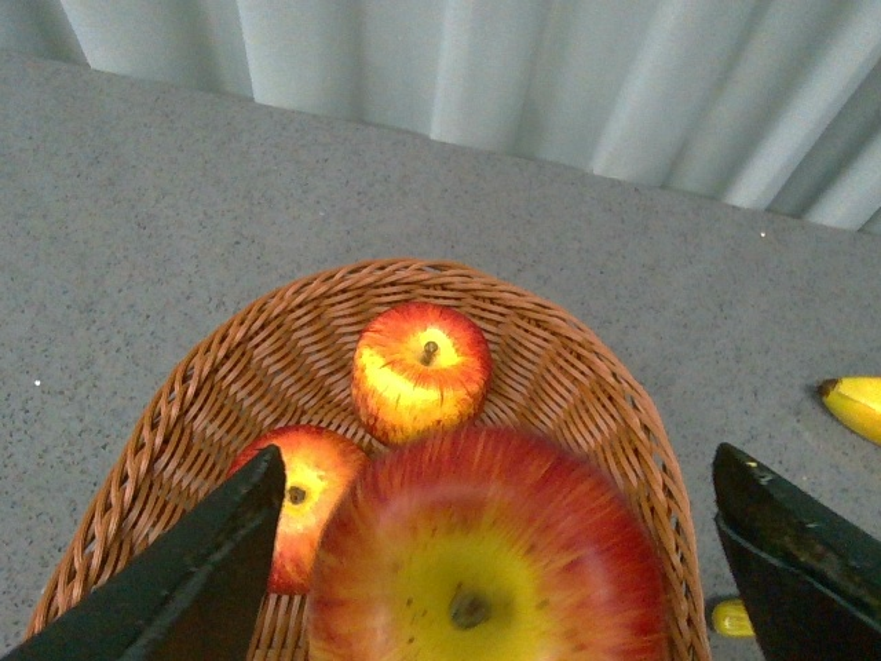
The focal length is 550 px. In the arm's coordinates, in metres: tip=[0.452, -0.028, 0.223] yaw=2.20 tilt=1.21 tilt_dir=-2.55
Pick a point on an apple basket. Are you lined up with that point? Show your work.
Apple basket: pixel (273, 368)
Going straight down, the gripper lands at: (406, 649)
Error right in the image: about -0.078 m
Error up in the image: about 0.119 m
Image right, in the arm's axes = (cos(yaw), sin(yaw)) = (cos(2.20), sin(2.20)) = (-0.589, 0.808)
Image up, in the arm's axes = (-sin(yaw), cos(yaw)) = (-0.808, -0.589)
Move = error right * image right + error up * image up = -0.078 * (-0.589, 0.808) + 0.119 * (-0.808, -0.589) = (-0.050, -0.133) m
Target = tip + move = (0.452, -0.028) + (-0.050, -0.133) = (0.402, -0.161) m
Distance to move = sqrt((-0.050)^2 + (-0.133)^2) = 0.142 m
Lined up (within 0.02 m)? 0.142 >= 0.02, so no
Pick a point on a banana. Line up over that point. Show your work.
Banana: pixel (851, 398)
Going straight down, the gripper lands at: (406, 649)
Error right in the image: about 0.260 m
Error up in the image: about 0.135 m
Image right, in the arm's axes = (cos(yaw), sin(yaw)) = (cos(2.20), sin(2.20)) = (-0.589, 0.808)
Image up, in the arm's axes = (-sin(yaw), cos(yaw)) = (-0.808, -0.589)
Move = error right * image right + error up * image up = 0.260 * (-0.589, 0.808) + 0.135 * (-0.808, -0.589) = (-0.262, 0.131) m
Target = tip + move = (0.452, -0.028) + (-0.262, 0.131) = (0.190, 0.103) m
Distance to move = sqrt((-0.262)^2 + 0.131^2) = 0.293 m
Already lined up (within 0.02 m)? 0.293 >= 0.02, so no
